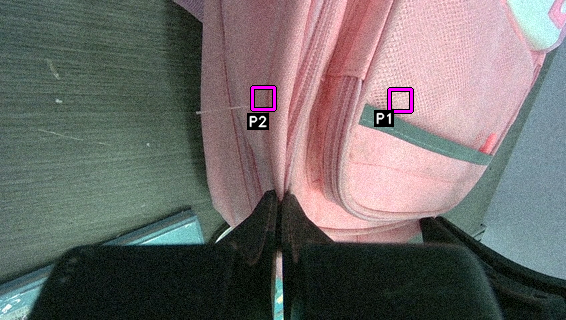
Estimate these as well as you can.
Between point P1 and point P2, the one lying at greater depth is point P1.
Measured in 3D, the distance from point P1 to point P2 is 0.080 metres.
